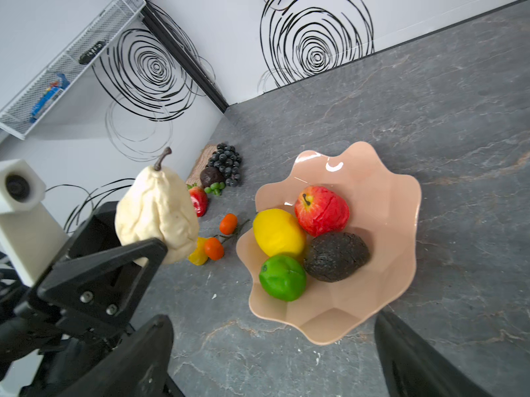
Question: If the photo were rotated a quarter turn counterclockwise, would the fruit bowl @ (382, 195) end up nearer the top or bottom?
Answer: top

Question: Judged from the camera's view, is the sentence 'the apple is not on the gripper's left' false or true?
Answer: true

